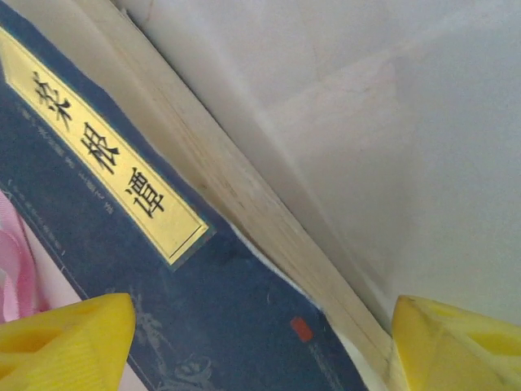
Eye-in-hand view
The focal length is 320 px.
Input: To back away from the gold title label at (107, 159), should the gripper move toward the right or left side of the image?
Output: right
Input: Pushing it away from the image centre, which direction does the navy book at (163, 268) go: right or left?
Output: left
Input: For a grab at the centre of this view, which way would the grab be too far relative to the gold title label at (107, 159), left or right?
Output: right
